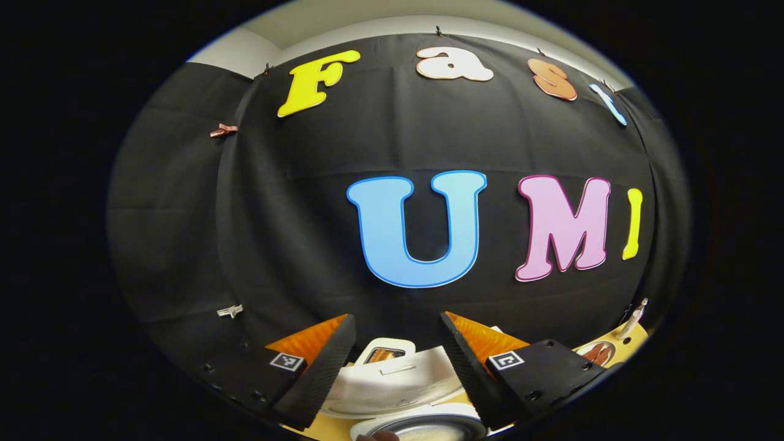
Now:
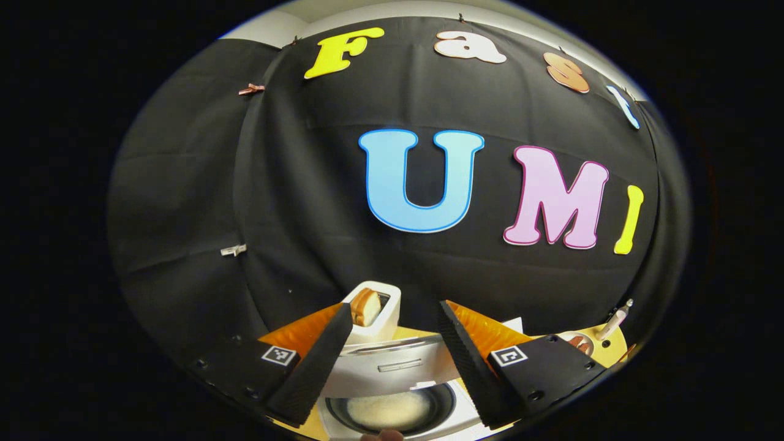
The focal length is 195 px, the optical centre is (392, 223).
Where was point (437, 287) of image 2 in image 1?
hidden
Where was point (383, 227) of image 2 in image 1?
[386, 285]
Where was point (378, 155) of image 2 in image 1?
[371, 210]
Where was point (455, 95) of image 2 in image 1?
[446, 127]
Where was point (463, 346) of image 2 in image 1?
on the gripper
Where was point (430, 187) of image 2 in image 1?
[434, 239]
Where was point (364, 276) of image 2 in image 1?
[371, 333]
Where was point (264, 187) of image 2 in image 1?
[251, 244]
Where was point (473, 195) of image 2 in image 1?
[480, 241]
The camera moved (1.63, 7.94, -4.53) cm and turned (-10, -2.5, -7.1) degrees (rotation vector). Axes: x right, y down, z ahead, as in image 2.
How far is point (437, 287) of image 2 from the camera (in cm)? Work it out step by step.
In image 1: hidden, so can't triangulate
Depth ≈ 53.3 cm
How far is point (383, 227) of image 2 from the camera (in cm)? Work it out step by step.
In image 1: (386, 285)
Lens distortion: too large to triangulate
Depth ≈ 53.5 cm
